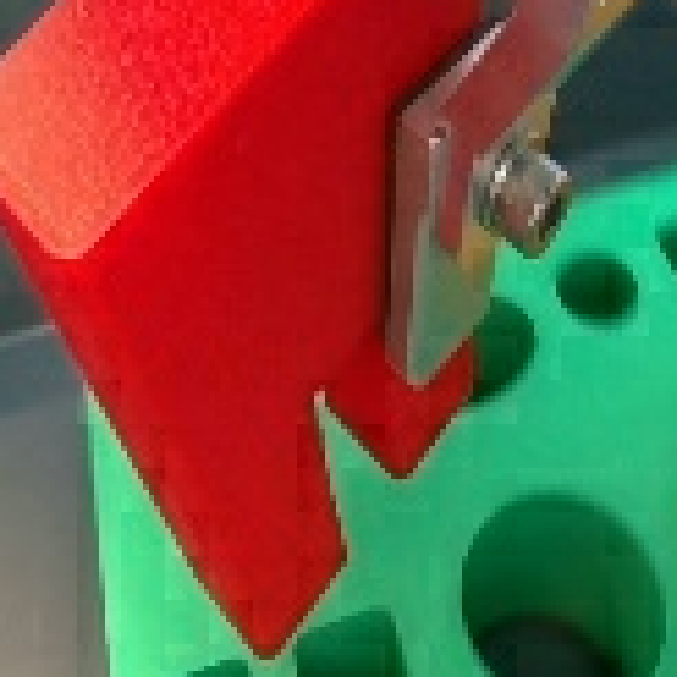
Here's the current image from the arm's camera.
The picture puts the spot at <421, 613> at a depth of 0.225 m.
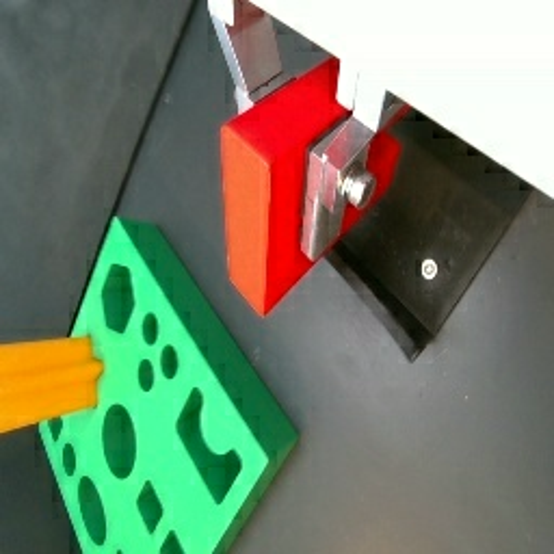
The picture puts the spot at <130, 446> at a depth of 0.353 m.
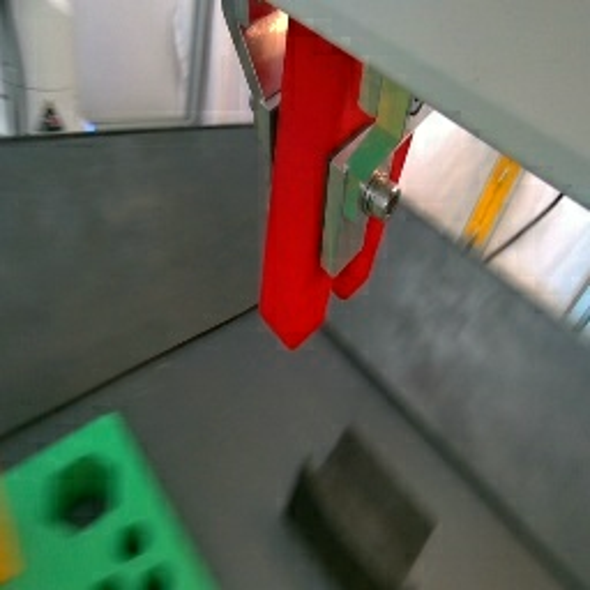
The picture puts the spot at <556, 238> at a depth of 0.549 m.
